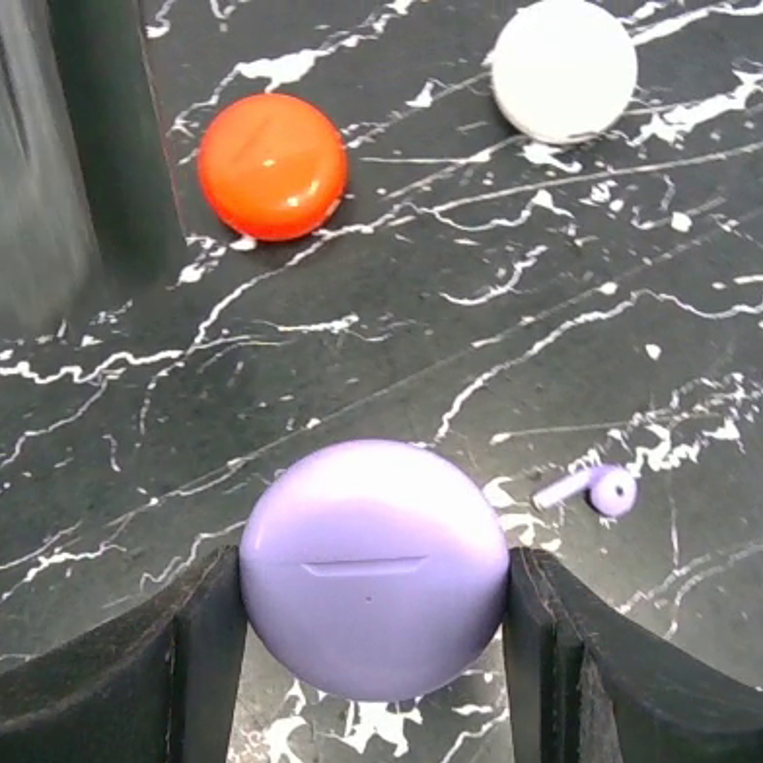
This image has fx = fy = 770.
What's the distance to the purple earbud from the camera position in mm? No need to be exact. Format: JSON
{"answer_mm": 245}
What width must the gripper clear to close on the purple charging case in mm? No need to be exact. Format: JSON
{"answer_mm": 47}
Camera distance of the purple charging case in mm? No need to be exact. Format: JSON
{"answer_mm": 129}
